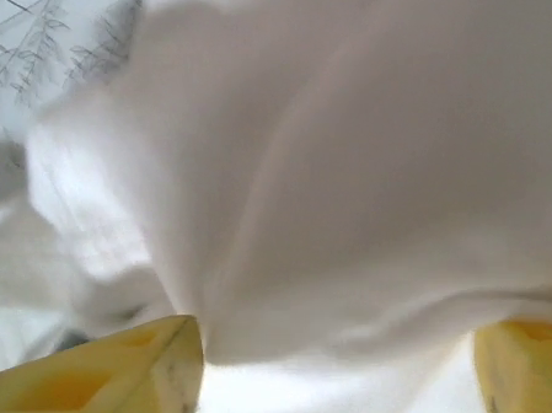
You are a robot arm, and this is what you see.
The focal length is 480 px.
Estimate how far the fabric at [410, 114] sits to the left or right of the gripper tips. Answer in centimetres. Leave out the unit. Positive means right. 1.4
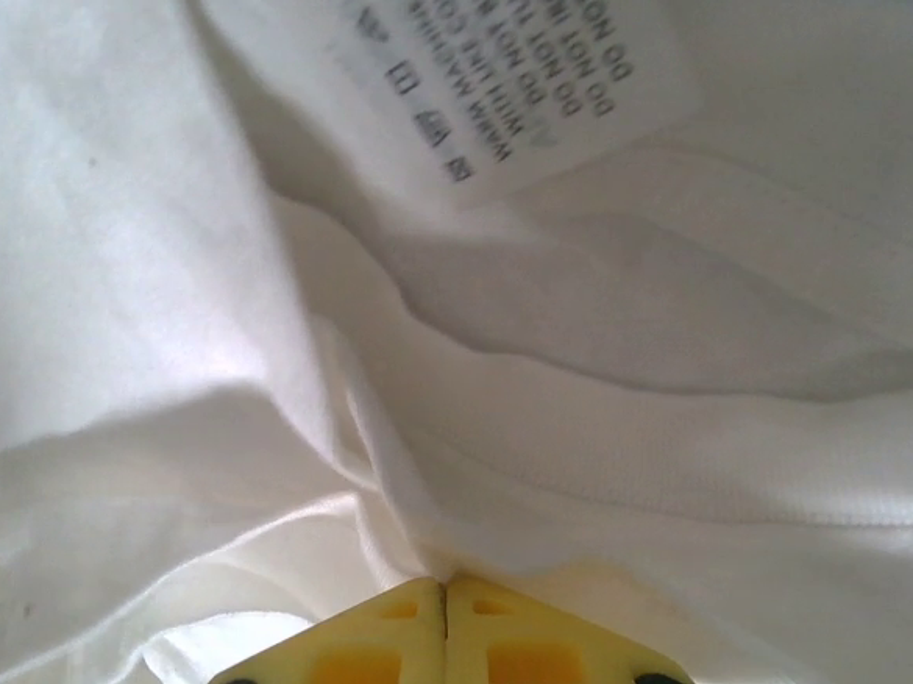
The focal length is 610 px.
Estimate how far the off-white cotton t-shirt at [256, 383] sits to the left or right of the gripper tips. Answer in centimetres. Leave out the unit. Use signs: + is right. -3.7
